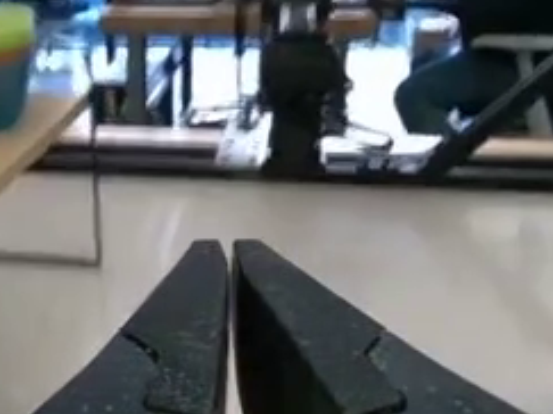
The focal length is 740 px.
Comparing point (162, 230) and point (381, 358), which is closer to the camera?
point (381, 358)

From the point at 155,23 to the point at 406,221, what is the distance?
1711 millimetres

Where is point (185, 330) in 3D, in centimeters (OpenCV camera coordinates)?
(-1.0, 1.3, 7.6)

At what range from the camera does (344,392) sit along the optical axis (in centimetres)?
6.6

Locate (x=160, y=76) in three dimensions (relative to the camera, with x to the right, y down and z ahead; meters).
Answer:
(-0.441, -0.493, 2.726)

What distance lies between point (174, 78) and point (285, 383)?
9.225 feet

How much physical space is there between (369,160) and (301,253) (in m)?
0.218

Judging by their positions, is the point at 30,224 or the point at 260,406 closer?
the point at 260,406

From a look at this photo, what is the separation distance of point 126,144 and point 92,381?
847mm

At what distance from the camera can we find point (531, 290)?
0.623 meters

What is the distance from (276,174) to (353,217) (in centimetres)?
12.1

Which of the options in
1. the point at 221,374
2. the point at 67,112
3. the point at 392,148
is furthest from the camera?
the point at 392,148

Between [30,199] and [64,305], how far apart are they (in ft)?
0.735

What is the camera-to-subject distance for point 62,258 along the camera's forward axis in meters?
0.623

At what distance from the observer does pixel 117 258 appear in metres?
0.630

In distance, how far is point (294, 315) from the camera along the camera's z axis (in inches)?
3.23

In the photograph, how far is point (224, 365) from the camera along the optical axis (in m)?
0.071

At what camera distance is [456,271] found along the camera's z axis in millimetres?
643

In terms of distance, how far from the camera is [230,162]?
827mm

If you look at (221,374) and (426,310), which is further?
(426,310)

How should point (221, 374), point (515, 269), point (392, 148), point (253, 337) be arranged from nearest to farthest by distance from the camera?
point (221, 374) → point (253, 337) → point (515, 269) → point (392, 148)

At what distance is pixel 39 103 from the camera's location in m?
0.500

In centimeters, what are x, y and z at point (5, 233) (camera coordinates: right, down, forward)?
(-25.2, 2.5, 66.0)
